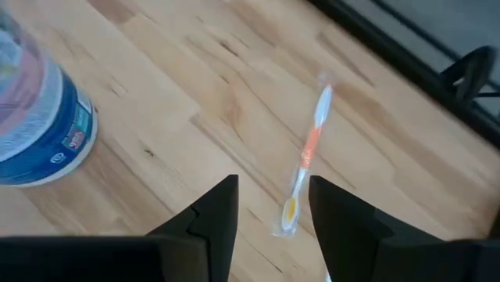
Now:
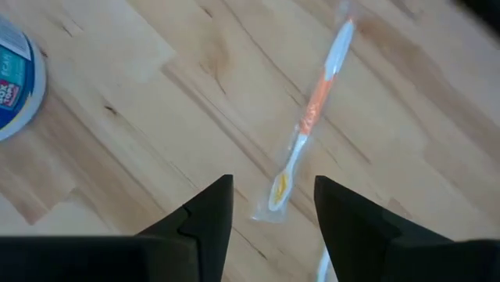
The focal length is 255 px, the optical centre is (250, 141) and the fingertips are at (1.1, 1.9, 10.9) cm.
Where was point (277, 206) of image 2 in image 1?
[288, 227]
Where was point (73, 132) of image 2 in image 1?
[117, 171]
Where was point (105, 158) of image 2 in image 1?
[144, 192]
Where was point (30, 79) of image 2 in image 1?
[89, 128]
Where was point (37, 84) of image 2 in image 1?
[92, 132]
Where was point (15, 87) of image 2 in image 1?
[82, 134]
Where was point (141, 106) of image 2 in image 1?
[174, 149]
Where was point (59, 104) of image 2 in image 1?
[106, 148]
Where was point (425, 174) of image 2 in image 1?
[398, 197]
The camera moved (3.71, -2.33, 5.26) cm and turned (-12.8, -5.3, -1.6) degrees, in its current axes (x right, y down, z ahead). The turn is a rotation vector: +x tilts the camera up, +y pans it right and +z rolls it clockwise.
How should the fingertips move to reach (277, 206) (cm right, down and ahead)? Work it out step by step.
In image 1: (288, 227)
Lens distortion: small
Without the rotation = (288, 227) rotated by (12.8, 5.3, 1.6) degrees = (309, 169)
Shift in y = 169 - 206 = -37 px
Pixels from centre = 169 - 141 = 28 px
Depth = (focal length · move down - pixels from centre · move ahead) / shift = (255 · (-2.33) - 28 · 5.26) / (-37) = (-594.15 - 147.28) / (-37) = -741.43 / (-37) = 20.0 cm
Right of the camera = (x - centre x) · depth / focal length = (277 - 250) · 20.0 / 255 = 2.1 cm
Down from the camera = (y - centre y) · depth / focal length = (206 - 141) · 20.0 / 255 = 5.1 cm
Offset = (right, down, depth) - fingertips = (2.1, 5.1, 20.0) - (1.1, 1.9, 10.9) = (1.0, 3.2, 9.1) cm
Between the fingers? no
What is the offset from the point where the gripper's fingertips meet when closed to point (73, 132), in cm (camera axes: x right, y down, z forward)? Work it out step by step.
In image 1: (117, 171)
Lens distortion: small
Without the rotation = (117, 171) rotated by (12.8, 5.3, 1.6) degrees = (146, 110)
Shift in x = 146 - 73 = 73 px
Pixels from centre = 146 - 250 = -104 px
Depth = (focal length · move right - pixels from centre · move ahead) / shift = (255 · 3.71 - (-104) · 5.26) / 73 = (946.05 - (-547.04)) / 73 = 1493.09 / 73 = 20.5 cm
Right of the camera = (x - centre x) · depth / focal length = (73 - 250) · 20.5 / 255 = -14.2 cm
Down from the camera = (y - centre y) · depth / focal length = (132 - 141) · 20.5 / 255 = -0.7 cm
Offset = (right, down, depth) - fingertips = (-14.2, -0.7, 20.5) - (1.1, 1.9, 10.9) = (-15.3, -2.6, 9.6) cm
Between the fingers? no
